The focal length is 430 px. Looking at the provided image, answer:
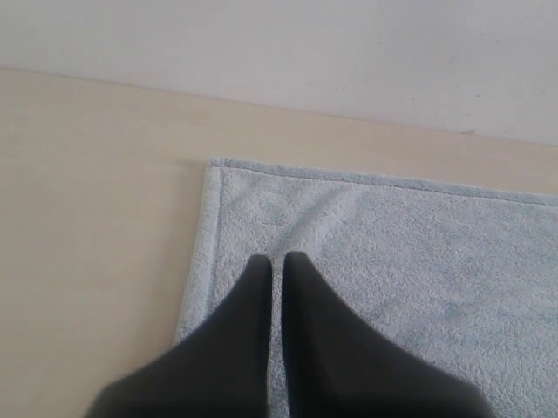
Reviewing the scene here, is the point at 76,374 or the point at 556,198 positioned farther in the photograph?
the point at 556,198

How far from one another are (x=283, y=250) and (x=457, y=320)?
6.21 inches

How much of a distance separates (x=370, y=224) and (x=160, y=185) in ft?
0.744

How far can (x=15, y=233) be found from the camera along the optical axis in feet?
1.215

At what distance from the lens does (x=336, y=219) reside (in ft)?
1.465

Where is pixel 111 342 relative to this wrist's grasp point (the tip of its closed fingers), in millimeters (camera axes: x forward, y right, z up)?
(176, -115, -73)

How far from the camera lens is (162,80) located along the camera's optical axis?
2.165 feet

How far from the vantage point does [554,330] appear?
369 mm

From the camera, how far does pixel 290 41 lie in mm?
622

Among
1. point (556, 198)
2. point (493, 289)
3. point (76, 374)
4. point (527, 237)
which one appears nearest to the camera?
point (76, 374)

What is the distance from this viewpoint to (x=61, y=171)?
0.454 meters

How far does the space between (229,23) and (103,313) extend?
44.1 centimetres

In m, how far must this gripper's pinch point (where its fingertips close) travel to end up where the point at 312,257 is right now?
0.279

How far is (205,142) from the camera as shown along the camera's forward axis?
553mm

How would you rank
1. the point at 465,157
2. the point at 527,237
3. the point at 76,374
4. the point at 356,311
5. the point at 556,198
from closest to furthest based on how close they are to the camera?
the point at 76,374 < the point at 356,311 < the point at 527,237 < the point at 556,198 < the point at 465,157

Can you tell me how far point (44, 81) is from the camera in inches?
24.72

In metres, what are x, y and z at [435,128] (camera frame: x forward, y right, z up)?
(0.707, 0.259, 0.100)

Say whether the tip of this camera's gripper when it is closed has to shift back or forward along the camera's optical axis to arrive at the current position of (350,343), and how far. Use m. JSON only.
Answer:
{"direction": "back", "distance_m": 0.048}

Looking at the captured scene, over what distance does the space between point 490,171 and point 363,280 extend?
33.7cm

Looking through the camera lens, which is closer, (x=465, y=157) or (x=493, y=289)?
(x=493, y=289)

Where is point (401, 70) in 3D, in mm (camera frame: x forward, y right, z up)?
(649, 187, 178)

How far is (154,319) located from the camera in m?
0.316

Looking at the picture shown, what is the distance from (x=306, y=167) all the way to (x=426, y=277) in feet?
0.649

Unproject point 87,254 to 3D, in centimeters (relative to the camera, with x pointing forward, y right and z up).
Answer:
(36.2, -15.9, -5.5)

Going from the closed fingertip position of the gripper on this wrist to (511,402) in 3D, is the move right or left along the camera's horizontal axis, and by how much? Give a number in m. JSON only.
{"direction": "right", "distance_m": 0.163}

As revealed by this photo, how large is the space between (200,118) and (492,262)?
16.02 inches
